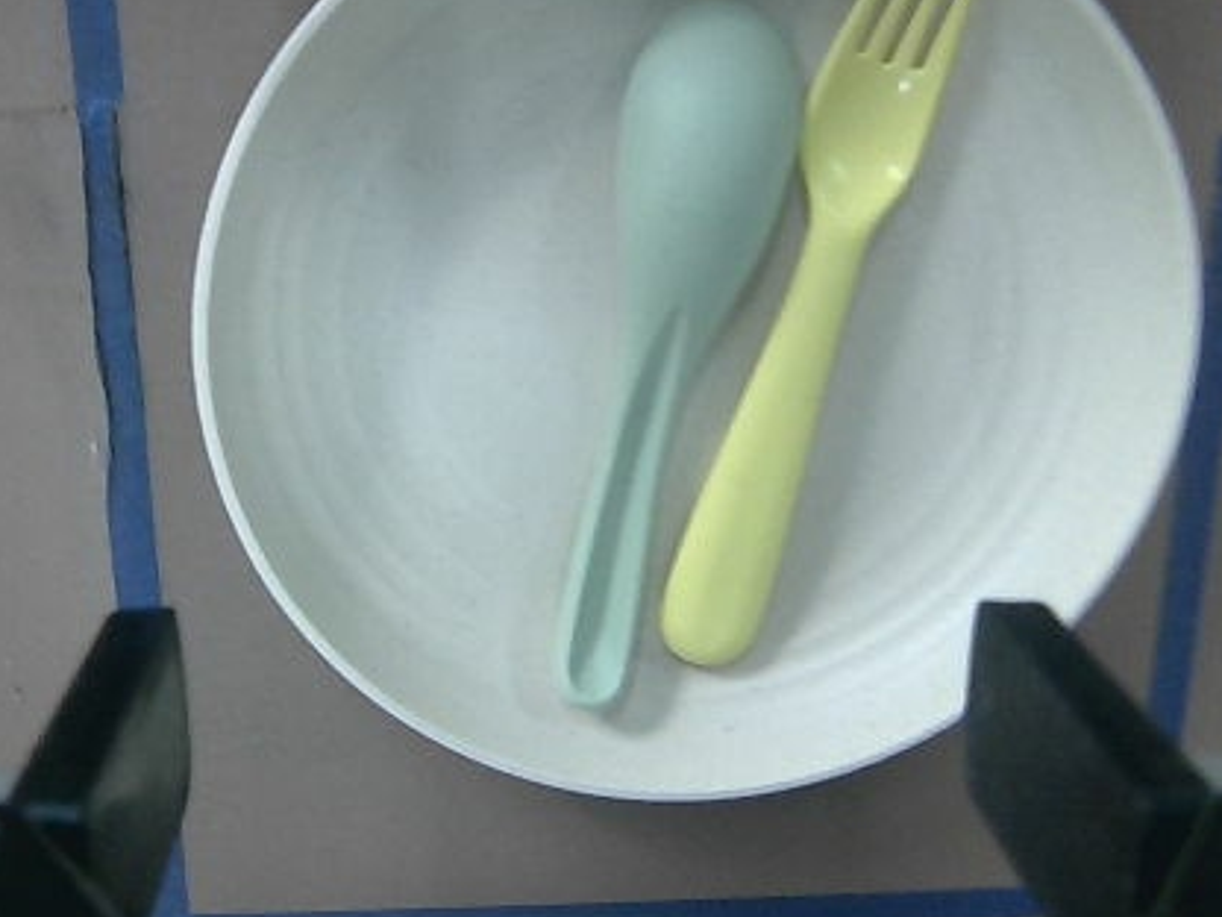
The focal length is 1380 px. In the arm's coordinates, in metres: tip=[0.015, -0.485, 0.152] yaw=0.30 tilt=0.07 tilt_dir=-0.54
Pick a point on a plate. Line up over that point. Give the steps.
Plate: at (398, 345)
Where the gripper would land: (512, 318)
Gap right in the image: about -0.025 m
Gap up in the image: about -0.005 m
Image right, in the arm's axes = (cos(yaw), sin(yaw)) = (cos(0.30), sin(0.30)) = (0.955, 0.296)
Image up, in the arm's axes = (-sin(yaw), cos(yaw)) = (-0.296, 0.955)
Move = gap right * image right + gap up * image up = -0.025 * (0.955, 0.296) + (-0.005) * (-0.296, 0.955) = (-0.022, -0.012) m
Target = tip + move = (0.015, -0.485) + (-0.022, -0.012) = (-0.007, -0.497) m
Length of the move = sqrt((-0.022)^2 + (-0.012)^2) = 0.025 m
Lined up already (within 0.02 m)? 0.025 >= 0.02, so no
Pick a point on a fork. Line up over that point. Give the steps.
Fork: at (806, 345)
Where the gripper would land: (512, 318)
Gap right in the image: about 0.060 m
Gap up in the image: about -0.005 m
Image right, in the arm's axes = (cos(yaw), sin(yaw)) = (cos(0.30), sin(0.30)) = (0.955, 0.296)
Image up, in the arm's axes = (-sin(yaw), cos(yaw)) = (-0.296, 0.955)
Move = gap right * image right + gap up * image up = 0.060 * (0.955, 0.296) + (-0.005) * (-0.296, 0.955) = (0.059, 0.013) m
Target = tip + move = (0.015, -0.485) + (0.059, 0.013) = (0.074, -0.472) m
Length of the move = sqrt(0.059^2 + 0.013^2) = 0.060 m
Lined up already (within 0.02 m)? 0.060 >= 0.02, so no
